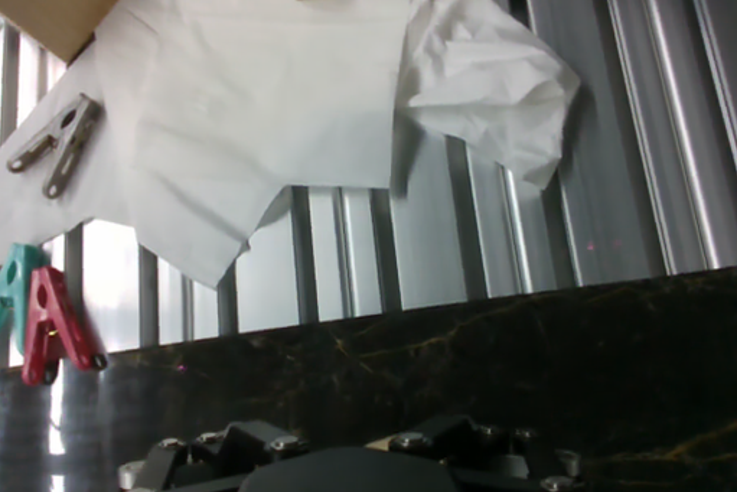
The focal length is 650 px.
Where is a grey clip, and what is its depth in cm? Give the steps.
Pixel: (62, 137)
Endpoints: (45, 128), (79, 162)
Size in the image = √((79 − 45)² + (162 − 128)²) = 48 px
Real size ≈ 2.4 cm
Distance = focal length × real size / size in the image = 650 × 2.4 / 48 = 32.5 cm
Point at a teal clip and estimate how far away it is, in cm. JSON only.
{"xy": [25, 258], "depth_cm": 32.9}
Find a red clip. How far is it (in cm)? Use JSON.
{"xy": [54, 325], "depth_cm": 32.3}
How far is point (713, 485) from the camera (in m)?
0.27
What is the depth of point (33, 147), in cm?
34.3
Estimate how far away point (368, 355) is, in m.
0.30
